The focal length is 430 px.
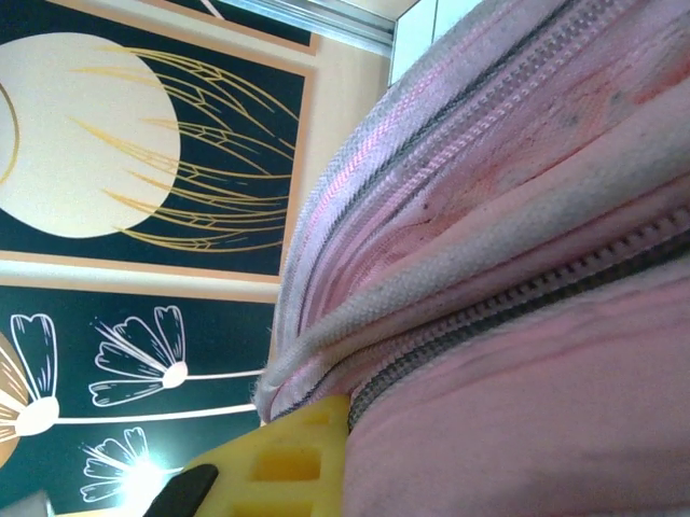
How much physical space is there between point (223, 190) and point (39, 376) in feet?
1.114

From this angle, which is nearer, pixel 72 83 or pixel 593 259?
pixel 593 259

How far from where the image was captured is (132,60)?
0.549 meters

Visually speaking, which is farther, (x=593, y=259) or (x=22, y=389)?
(x=22, y=389)

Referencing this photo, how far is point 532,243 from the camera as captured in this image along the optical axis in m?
0.066

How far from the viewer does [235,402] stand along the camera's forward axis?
0.647 meters

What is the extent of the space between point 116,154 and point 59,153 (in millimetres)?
64

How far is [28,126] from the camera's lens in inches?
20.19

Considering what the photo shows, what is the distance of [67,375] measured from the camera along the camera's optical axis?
554mm

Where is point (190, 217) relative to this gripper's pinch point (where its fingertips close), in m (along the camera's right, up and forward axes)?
(-0.219, 0.099, 0.503)

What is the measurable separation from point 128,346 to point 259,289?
19.4cm

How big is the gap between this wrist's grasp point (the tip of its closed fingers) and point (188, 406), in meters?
0.602

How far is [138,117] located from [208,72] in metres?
0.114

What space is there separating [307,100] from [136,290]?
37.0 cm

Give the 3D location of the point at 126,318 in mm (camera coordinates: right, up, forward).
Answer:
(-297, -75, 576)

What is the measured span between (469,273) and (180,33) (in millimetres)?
634

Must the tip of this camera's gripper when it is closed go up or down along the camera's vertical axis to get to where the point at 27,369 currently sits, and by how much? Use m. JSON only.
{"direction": "down", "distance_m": 0.101}

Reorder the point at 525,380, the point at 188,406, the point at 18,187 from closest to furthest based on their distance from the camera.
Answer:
the point at 525,380
the point at 18,187
the point at 188,406

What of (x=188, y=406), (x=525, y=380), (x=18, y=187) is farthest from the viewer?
(x=188, y=406)

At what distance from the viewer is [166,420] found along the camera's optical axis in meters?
0.610

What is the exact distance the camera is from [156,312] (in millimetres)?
591

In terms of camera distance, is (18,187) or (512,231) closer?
(512,231)

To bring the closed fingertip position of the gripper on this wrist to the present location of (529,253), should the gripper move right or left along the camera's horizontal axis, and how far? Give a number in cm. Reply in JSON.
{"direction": "right", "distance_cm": 2.7}

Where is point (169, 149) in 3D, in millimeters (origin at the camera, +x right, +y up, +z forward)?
(-238, 155, 577)

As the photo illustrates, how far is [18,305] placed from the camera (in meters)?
0.526

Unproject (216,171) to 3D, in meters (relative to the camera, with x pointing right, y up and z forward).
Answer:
(-0.182, 0.130, 0.603)

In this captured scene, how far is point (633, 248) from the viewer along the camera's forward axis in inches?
2.46
